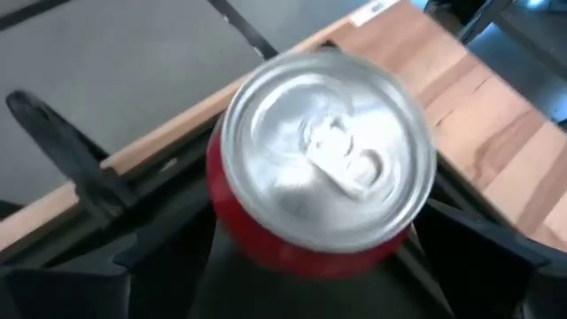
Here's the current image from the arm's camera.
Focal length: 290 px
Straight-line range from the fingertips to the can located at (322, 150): 45 mm.
